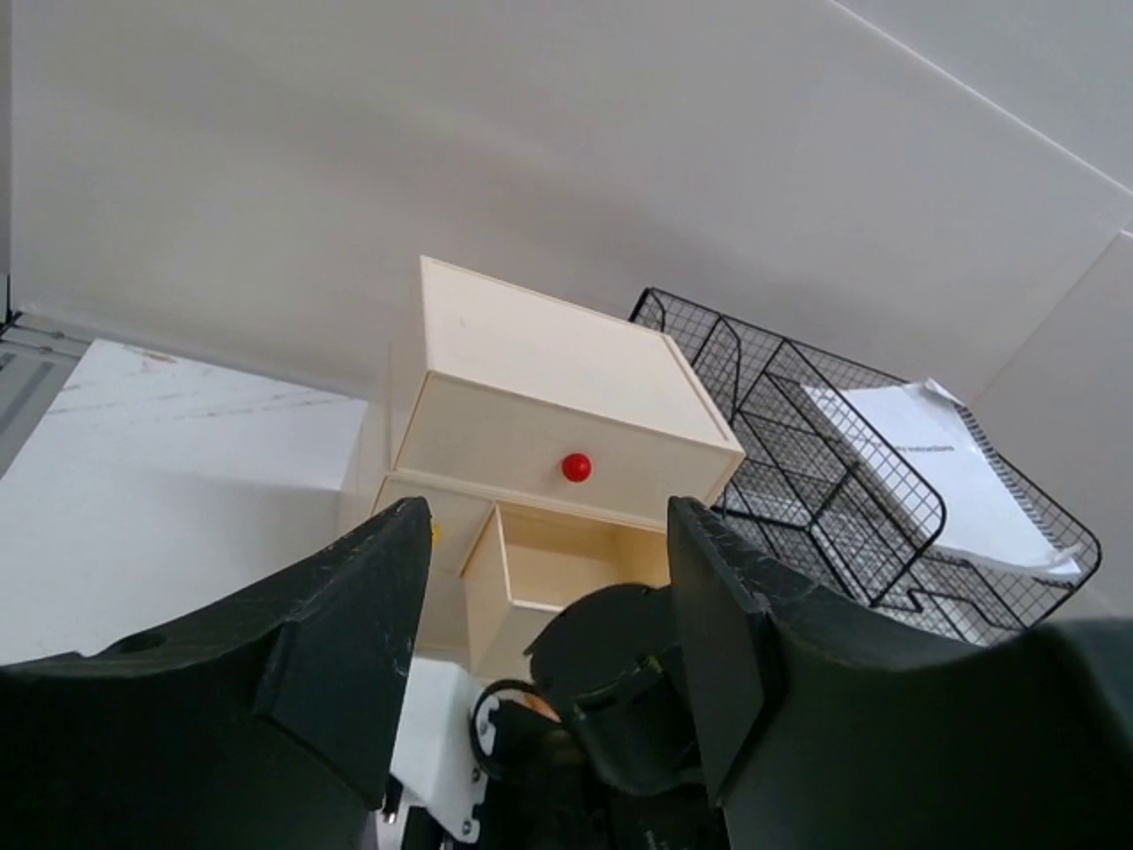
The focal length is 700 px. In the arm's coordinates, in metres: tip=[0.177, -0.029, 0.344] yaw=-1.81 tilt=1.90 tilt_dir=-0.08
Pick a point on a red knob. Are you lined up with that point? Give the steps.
Red knob: pixel (576, 464)
Where the gripper would land if lowered straight down: below the picture
Gap right in the picture ≈ 0.069 m
Gap up in the picture ≈ 0.258 m
Picture right, in the arm's axes = (cos(yaw), sin(yaw)) = (cos(-1.81), sin(-1.81)) = (-0.237, -0.972)
Picture up, in the arm's axes = (-sin(yaw), cos(yaw)) = (0.972, -0.237)
Move = gap right × picture right + gap up × picture up = 0.069 × (-0.237, -0.972) + 0.258 × (0.972, -0.237) = (0.234, -0.128) m
Goal = tip + move = (0.177, -0.029) + (0.234, -0.128) = (0.411, -0.157) m
Distance to move = √(0.234² + (-0.128)²) = 0.267 m
Lined up (within 0.02 m)? 0.267 ≥ 0.02, so no
